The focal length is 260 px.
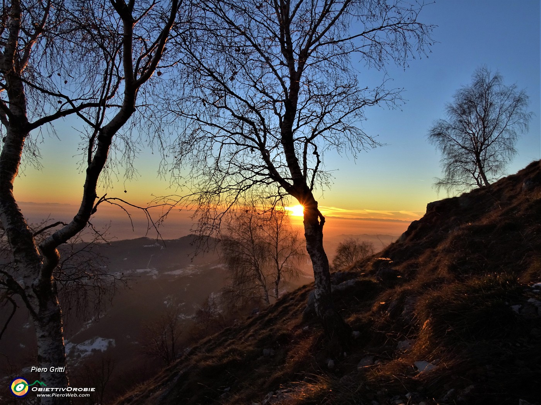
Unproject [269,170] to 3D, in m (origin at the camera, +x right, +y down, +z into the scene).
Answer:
(-0.02, -0.62, 4.96)

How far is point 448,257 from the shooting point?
6129mm

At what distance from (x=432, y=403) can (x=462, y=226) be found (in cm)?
758

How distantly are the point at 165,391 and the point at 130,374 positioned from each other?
1079 inches

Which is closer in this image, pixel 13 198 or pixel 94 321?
pixel 13 198

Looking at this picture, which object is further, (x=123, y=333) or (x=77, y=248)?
(x=123, y=333)

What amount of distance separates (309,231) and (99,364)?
37296mm

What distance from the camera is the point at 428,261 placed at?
7.61 metres

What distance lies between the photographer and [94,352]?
4962 centimetres

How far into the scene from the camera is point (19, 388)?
512 centimetres

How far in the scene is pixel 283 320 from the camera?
917 centimetres

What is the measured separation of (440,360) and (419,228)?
10.9 meters

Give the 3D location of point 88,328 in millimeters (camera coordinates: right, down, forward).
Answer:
(-42335, 29378, 60062)

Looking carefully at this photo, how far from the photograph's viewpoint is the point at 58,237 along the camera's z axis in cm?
350

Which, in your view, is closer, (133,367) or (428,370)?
(428,370)

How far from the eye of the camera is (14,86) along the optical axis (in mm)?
3754

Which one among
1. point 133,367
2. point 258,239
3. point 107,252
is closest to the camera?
point 107,252

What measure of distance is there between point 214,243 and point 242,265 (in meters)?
17.0

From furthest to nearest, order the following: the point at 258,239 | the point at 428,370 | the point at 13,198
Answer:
1. the point at 258,239
2. the point at 13,198
3. the point at 428,370

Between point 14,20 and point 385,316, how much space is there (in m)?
7.50

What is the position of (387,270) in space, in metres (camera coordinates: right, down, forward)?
(3.52, 2.06, 7.79)

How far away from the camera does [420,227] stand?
12047 millimetres

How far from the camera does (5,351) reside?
4188 cm
